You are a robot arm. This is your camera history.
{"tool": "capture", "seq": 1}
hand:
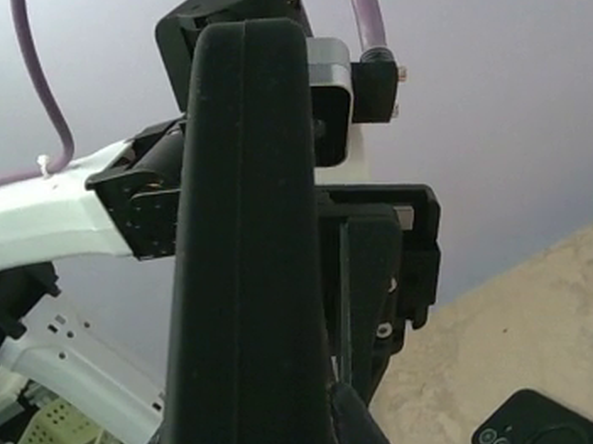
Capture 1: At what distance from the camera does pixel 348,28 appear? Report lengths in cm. 71.1 cm
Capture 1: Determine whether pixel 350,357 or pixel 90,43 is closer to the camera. pixel 350,357
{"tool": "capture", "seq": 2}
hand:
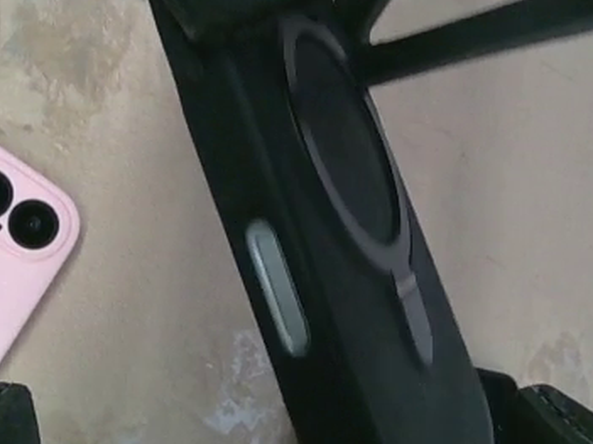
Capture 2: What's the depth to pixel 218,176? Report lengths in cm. 9.8 cm
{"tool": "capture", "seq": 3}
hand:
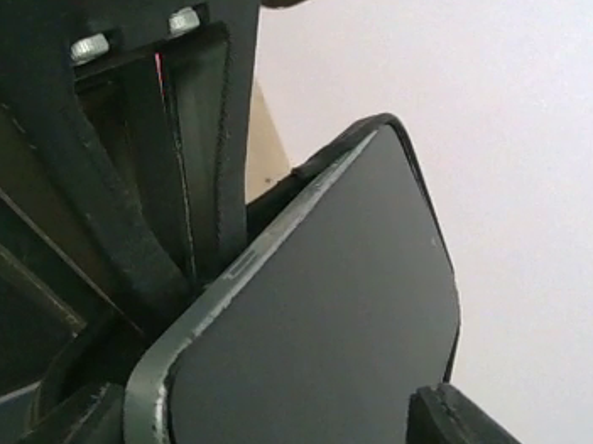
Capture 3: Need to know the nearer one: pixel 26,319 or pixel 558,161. pixel 26,319
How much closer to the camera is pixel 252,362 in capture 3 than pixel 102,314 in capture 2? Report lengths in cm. 13.3 cm
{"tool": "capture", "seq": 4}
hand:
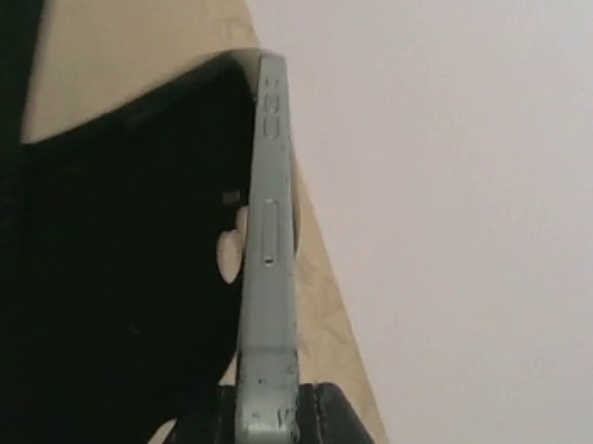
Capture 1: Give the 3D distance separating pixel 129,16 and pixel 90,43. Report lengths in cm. 5.6 cm
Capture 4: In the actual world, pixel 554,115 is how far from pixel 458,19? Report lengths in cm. 10.2 cm
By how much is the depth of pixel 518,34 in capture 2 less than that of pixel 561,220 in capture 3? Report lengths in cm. 34.1 cm
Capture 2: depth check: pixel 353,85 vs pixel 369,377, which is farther pixel 353,85
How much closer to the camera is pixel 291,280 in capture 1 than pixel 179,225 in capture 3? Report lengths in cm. 6.4 cm
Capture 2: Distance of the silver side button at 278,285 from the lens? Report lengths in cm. 9.6 cm
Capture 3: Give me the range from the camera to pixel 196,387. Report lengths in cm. 9.2 cm
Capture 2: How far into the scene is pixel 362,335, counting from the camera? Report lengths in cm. 10.3 cm
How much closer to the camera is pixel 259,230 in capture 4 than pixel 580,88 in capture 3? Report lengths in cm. 35.8 cm
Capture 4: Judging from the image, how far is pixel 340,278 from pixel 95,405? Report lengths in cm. 45.8 cm
